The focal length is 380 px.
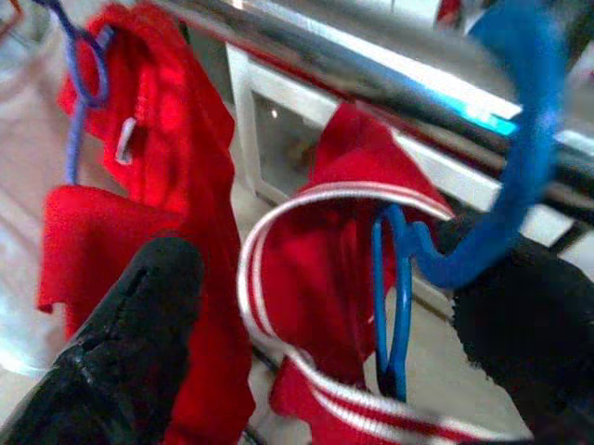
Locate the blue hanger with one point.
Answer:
(507, 185)

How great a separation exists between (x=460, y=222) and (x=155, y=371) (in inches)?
2.91

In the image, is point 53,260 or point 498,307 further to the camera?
point 53,260

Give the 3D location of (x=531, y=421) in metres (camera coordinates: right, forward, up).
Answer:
(0.043, 0.068, -0.037)

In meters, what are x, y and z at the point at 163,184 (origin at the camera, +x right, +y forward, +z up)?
(-0.091, 0.257, 0.023)

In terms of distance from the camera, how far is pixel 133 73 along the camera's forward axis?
0.874 ft

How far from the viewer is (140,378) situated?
6.4 centimetres

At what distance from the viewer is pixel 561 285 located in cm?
6.8

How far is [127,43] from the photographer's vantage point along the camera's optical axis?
0.258 meters

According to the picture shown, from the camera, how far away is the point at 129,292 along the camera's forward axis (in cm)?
7.1

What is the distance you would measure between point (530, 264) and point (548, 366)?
0.72 inches

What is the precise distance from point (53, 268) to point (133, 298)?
0.140 meters

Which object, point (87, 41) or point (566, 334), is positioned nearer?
point (566, 334)

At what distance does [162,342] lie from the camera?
0.072 m

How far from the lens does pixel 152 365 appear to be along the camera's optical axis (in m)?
0.068

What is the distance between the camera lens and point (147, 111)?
265 mm

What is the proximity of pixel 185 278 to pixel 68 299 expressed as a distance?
13.1cm

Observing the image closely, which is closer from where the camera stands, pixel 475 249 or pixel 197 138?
pixel 475 249
